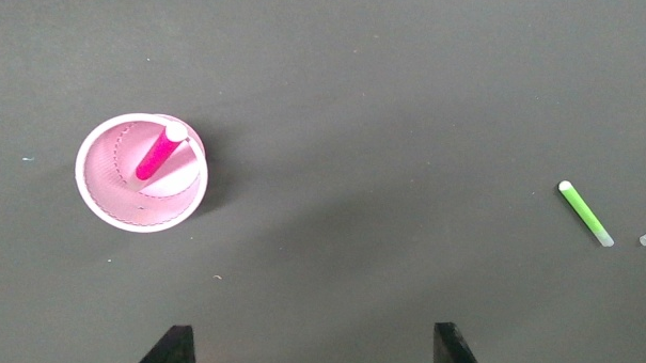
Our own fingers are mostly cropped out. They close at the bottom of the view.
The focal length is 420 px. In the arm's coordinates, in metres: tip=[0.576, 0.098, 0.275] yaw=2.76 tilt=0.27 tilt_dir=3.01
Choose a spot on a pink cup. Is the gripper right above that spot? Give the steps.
Pink cup: pixel (111, 152)
Going straight down, the gripper lands at: (262, 249)
Gap right in the picture ≈ -0.132 m
Gap up in the picture ≈ 0.099 m
Picture right, in the arm's axes = (cos(yaw), sin(yaw)) = (cos(2.76), sin(2.76)) = (-0.928, 0.372)
Picture up, in the arm's axes = (-sin(yaw), cos(yaw)) = (-0.372, -0.928)
Move = gap right · picture right + gap up · picture up = -0.132 · (-0.928, 0.372) + 0.099 · (-0.372, -0.928) = (0.086, -0.141) m
Target = tip + move = (0.576, 0.098) + (0.086, -0.141) = (0.662, -0.043) m
Distance to move = √(0.086² + (-0.141)²) = 0.165 m
Lined up (within 0.02 m)? 0.165 ≥ 0.02, so no
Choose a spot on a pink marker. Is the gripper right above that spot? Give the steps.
Pink marker: pixel (175, 133)
Going straight down, the gripper lands at: (262, 249)
Gap right in the picture ≈ -0.073 m
Gap up in the picture ≈ 0.109 m
Picture right, in the arm's axes = (cos(yaw), sin(yaw)) = (cos(2.76), sin(2.76)) = (-0.928, 0.372)
Picture up, in the arm's axes = (-sin(yaw), cos(yaw)) = (-0.372, -0.928)
Move = gap right · picture right + gap up · picture up = -0.073 · (-0.928, 0.372) + 0.109 · (-0.372, -0.928) = (0.027, -0.128) m
Target = tip + move = (0.576, 0.098) + (0.027, -0.128) = (0.603, -0.030) m
Distance to move = √(0.027² + (-0.128)²) = 0.131 m
Lined up (within 0.02 m)? 0.131 ≥ 0.02, so no
